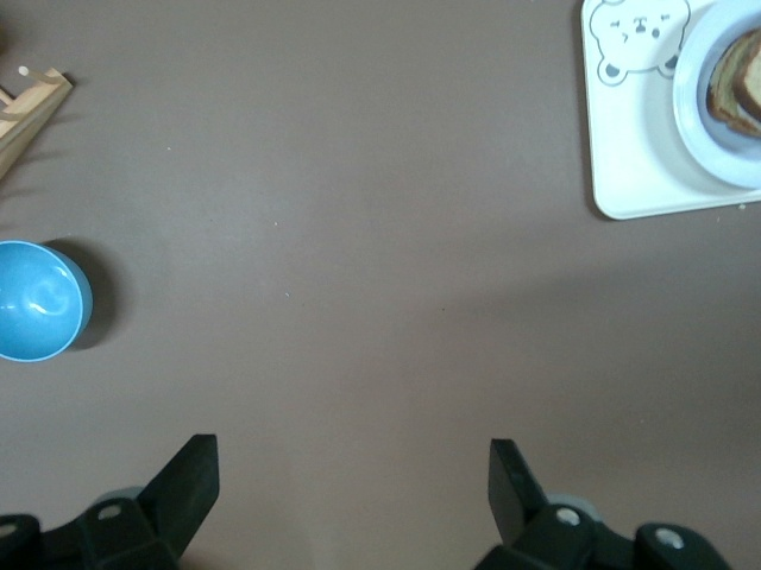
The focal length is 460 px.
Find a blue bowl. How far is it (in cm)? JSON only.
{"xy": [45, 293], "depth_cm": 53.8}
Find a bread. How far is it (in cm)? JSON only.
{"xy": [725, 107], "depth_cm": 51.5}
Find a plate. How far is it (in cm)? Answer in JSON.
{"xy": [728, 153], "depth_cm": 52.4}
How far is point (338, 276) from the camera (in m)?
0.556
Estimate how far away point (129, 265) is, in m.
0.548
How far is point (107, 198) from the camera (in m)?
0.537
